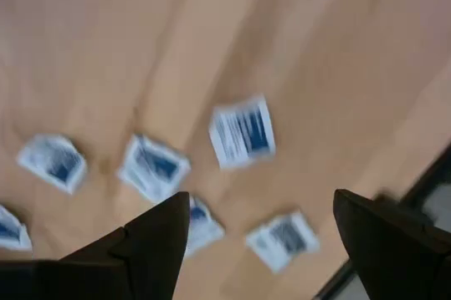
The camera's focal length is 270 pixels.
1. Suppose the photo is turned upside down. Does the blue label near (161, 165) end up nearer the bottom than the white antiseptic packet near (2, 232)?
yes
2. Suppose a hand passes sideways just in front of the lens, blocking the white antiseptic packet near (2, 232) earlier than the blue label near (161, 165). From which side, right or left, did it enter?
left
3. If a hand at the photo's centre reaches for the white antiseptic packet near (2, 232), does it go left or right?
left
